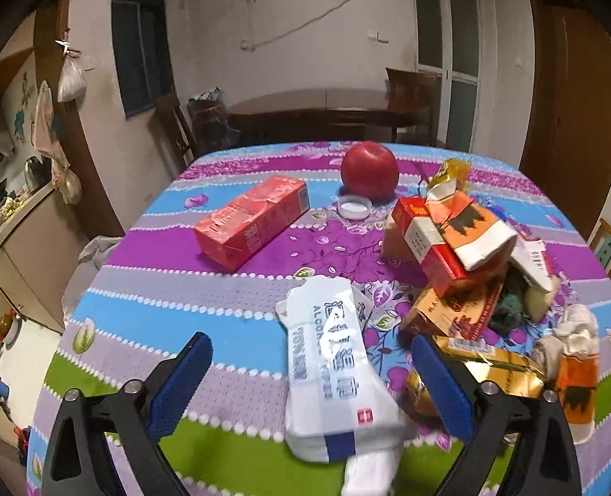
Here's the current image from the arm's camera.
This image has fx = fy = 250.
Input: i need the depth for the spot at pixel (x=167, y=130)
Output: 1.37 metres
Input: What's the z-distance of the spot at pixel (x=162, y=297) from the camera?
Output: 0.24 metres
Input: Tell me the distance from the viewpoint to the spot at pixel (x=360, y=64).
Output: 1.59 metres
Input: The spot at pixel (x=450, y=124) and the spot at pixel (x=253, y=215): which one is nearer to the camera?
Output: the spot at pixel (x=253, y=215)
